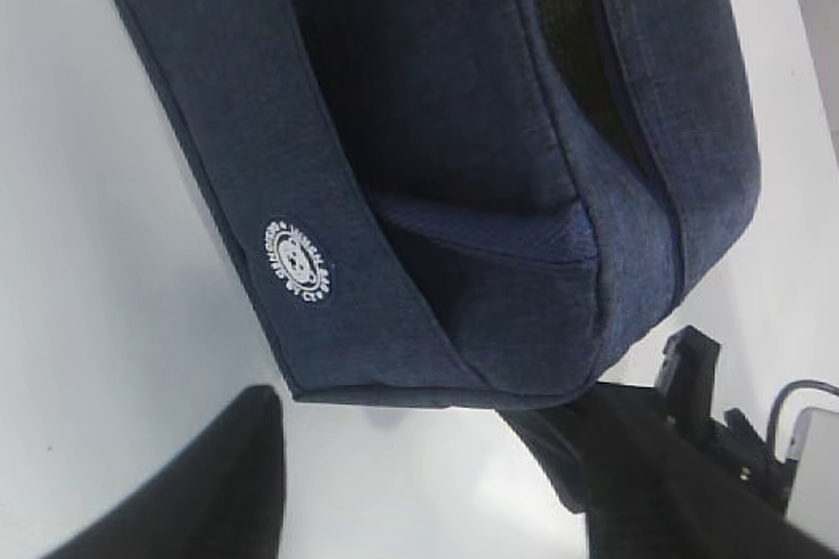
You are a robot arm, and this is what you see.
Does reaching the round white logo mean moving the hand left or right?
[A] right
[B] left
B
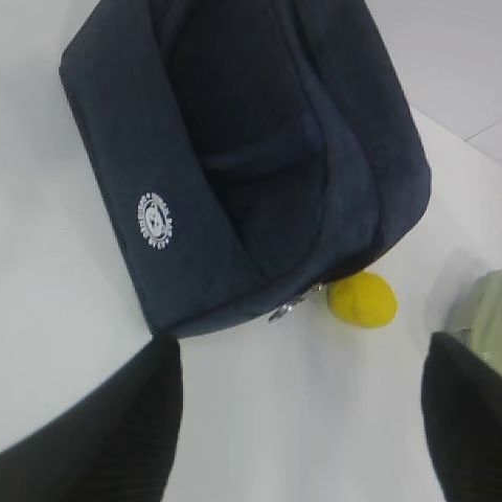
Does reaching the bag located at (263,157) mean moving the hand left or right?
[A] left
[B] right
A
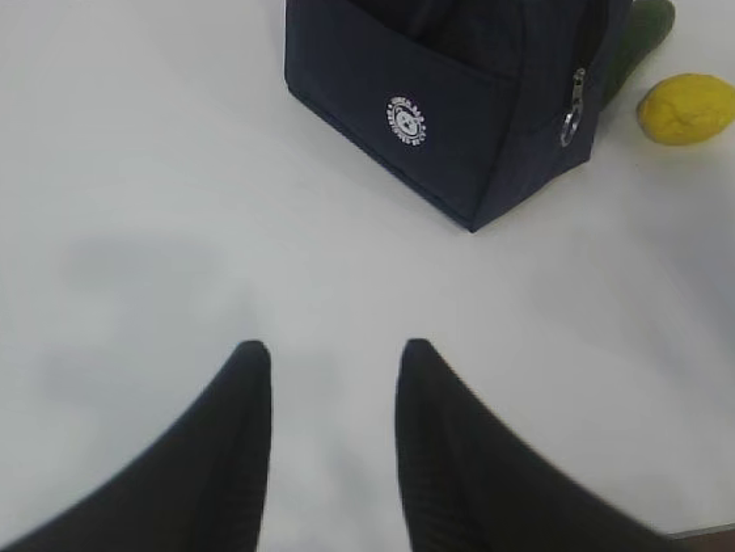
Does reaching the bag located at (460,47) mean moving the hand left or right?
[A] right
[B] left
A
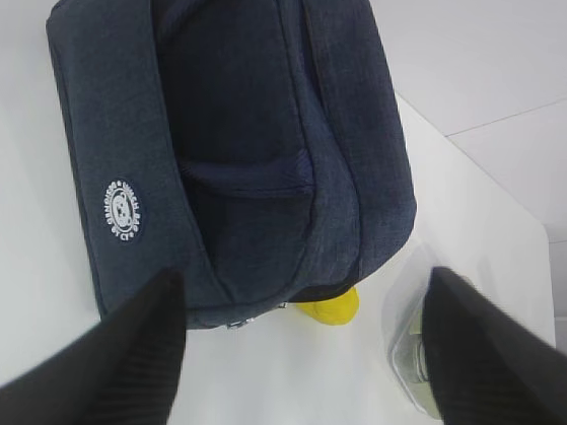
Does reaching the bag located at (236,127) mean moving the hand left or right?
[A] left
[B] right
A
